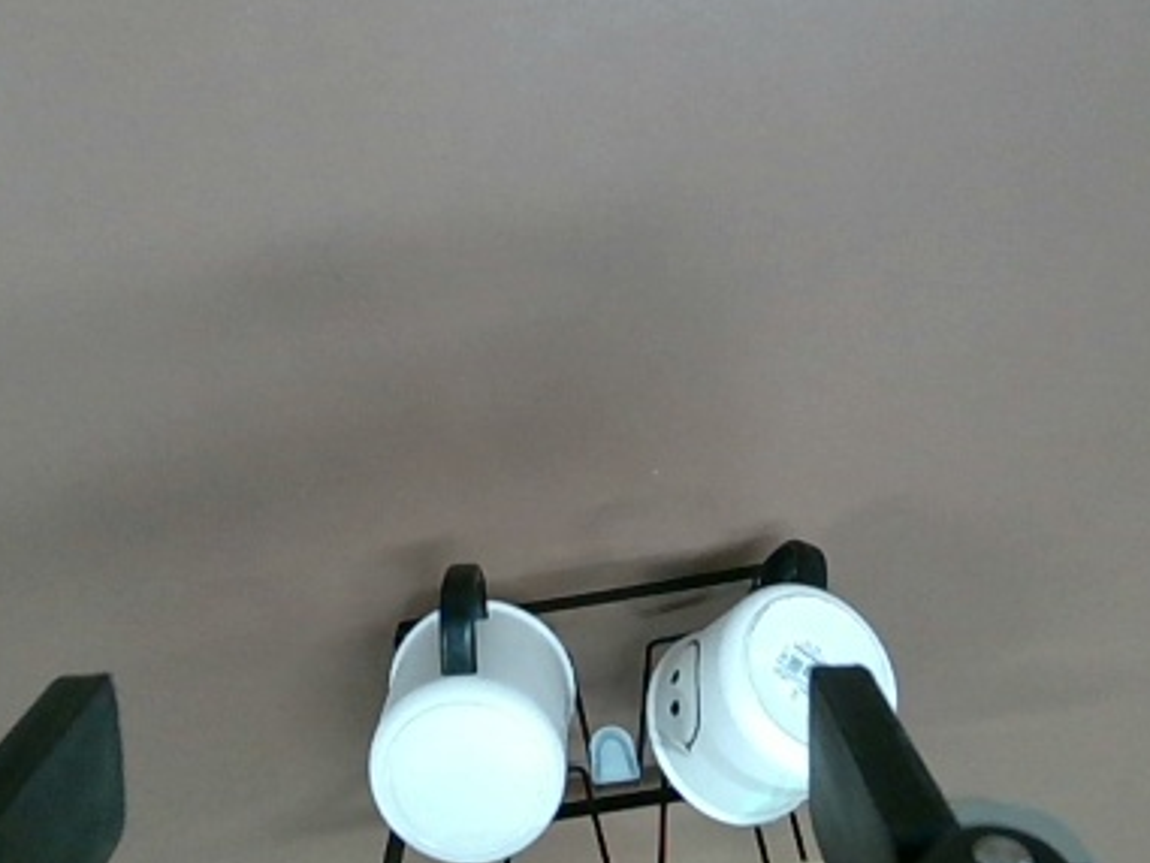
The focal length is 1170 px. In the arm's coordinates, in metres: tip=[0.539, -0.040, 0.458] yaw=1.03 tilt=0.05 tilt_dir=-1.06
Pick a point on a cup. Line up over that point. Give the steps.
Cup: at (728, 698)
Where the gripper would land: (536, 238)
Offset right in the image ≈ 0.084 m
Offset up in the image ≈ -0.185 m
Image right, in the arm's axes = (cos(yaw), sin(yaw)) = (cos(1.03), sin(1.03)) = (0.515, 0.857)
Image up, in the arm's axes = (-sin(yaw), cos(yaw)) = (-0.857, 0.515)
Move = offset right * image right + offset up * image up = 0.084 * (0.515, 0.857) + (-0.185) * (-0.857, 0.515) = (0.202, -0.023) m
Target = tip + move = (0.539, -0.040) + (0.202, -0.023) = (0.741, -0.063) m
Length of the move = sqrt(0.202^2 + (-0.023)^2) = 0.203 m
Lined up before moving (within 0.02 m)? 0.203 >= 0.02, so no
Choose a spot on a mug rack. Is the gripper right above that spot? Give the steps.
Mug rack: at (614, 773)
Where the gripper would land: (536, 238)
Offset right in the image ≈ 0.034 m
Offset up in the image ≈ -0.224 m
Image right, in the arm's axes = (cos(yaw), sin(yaw)) = (cos(1.03), sin(1.03)) = (0.515, 0.857)
Image up, in the arm's axes = (-sin(yaw), cos(yaw)) = (-0.857, 0.515)
Move = offset right * image right + offset up * image up = 0.034 * (0.515, 0.857) + (-0.224) * (-0.857, 0.515) = (0.209, -0.086) m
Target = tip + move = (0.539, -0.040) + (0.209, -0.086) = (0.748, -0.126) m
Length of the move = sqrt(0.209^2 + (-0.086)^2) = 0.226 m
Lined up (within 0.02 m)? 0.226 >= 0.02, so no
